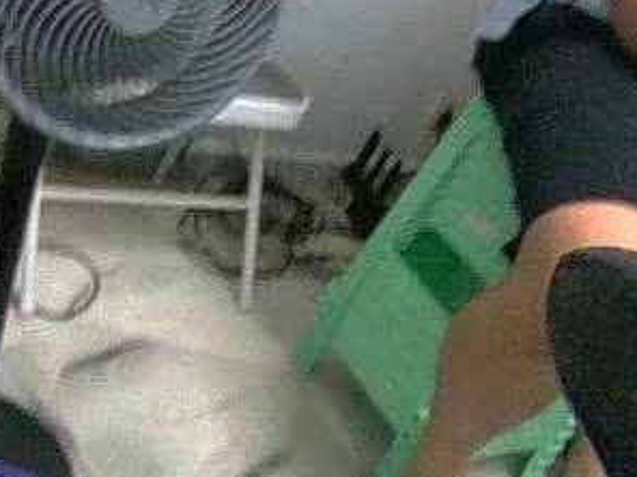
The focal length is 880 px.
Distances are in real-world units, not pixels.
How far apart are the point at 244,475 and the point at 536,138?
56.7 centimetres

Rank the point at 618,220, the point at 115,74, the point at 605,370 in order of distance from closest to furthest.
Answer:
the point at 605,370, the point at 115,74, the point at 618,220

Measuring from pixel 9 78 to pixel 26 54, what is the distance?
2.1cm

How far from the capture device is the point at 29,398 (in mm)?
1089

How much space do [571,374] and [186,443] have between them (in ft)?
3.602

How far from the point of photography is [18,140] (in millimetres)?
727

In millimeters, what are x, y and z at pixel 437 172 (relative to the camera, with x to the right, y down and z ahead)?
(158, -88, 1206)

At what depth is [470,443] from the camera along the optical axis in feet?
3.300

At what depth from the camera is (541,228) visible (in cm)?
89.3

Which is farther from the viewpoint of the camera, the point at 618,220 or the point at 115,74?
the point at 618,220

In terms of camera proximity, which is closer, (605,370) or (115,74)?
(605,370)

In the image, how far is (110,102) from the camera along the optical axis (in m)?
0.642

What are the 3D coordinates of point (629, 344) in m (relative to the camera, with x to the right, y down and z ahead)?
(0.031, 0.011, 0.091)

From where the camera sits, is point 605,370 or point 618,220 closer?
point 605,370

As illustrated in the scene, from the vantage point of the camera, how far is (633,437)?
90 mm

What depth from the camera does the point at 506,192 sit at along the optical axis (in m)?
1.134

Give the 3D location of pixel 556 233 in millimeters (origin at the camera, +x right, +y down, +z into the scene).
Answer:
(226, -5, 875)

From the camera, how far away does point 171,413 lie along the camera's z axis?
1182 mm

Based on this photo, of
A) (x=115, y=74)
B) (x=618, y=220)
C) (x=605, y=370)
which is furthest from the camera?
(x=618, y=220)

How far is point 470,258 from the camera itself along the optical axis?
1.181m

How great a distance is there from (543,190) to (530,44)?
20.9cm

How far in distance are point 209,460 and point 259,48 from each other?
64.1cm

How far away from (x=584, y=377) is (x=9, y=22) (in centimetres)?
55.9
